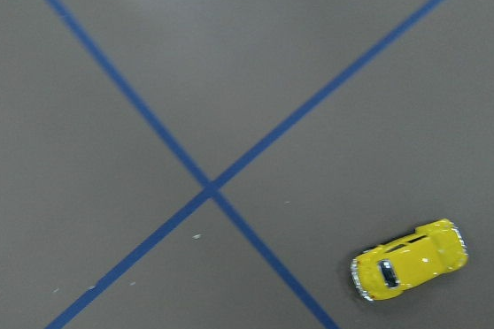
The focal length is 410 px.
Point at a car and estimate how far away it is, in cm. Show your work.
Position in the image: (390, 268)
Edges: (355, 284), (461, 237)
Apparent span = sqrt((461 - 355)**2 + (284 - 237)**2) = 116 px
Physical span ~ 11.4 cm
Depth = focal length * physical span / apparent span = 410 * 11.4 / 116 = 40.3 cm
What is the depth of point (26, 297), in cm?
37.0
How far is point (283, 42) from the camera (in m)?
0.424
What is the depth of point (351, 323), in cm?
39.1
